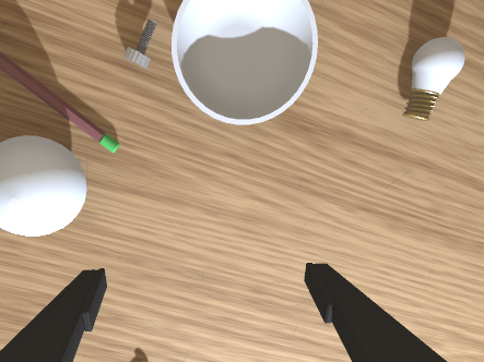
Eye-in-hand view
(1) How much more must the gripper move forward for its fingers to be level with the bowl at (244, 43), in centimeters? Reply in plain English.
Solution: The along-axis distance from the fingertips to the bowl at (244, 43) works out to 13.3 cm.
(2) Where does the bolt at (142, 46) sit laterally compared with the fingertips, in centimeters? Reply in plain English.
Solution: The side offset from the fingertips to the bolt at (142, 46) works out to 3.1 cm left.
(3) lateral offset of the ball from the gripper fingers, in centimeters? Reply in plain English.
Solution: The off-center distance of the ball from the gripper centerline is 8.4 cm left.
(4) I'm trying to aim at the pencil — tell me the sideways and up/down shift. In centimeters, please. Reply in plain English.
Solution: Lining the jaws up with the pencil requires a translation of 9.4 cm left and 5.0 cm up.
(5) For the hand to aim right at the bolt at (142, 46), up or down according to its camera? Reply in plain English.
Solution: To face the bolt at (142, 46) head-on, the arm should shift in its camera frame up.
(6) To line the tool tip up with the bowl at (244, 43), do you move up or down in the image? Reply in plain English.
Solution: To face the bowl at (244, 43) head-on, the arm should shift in its camera frame up.
